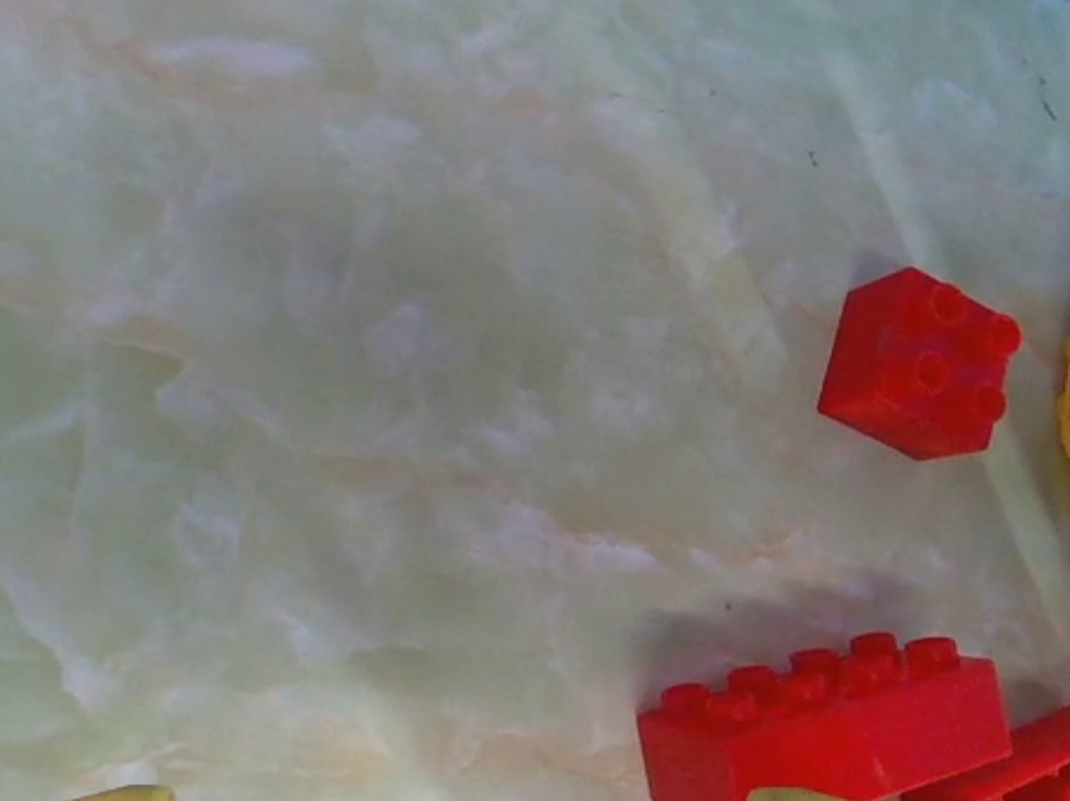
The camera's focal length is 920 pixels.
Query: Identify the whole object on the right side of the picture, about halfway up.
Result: It is a red toy building brick with four studs.
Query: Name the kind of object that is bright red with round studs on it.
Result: toy building brick
Query: Confirm or deny: the small red brick at x=916, y=360 is wider than 7 centimeters. Return a boolean.
Result: false
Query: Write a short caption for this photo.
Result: Red toy bricks on a marbled surface
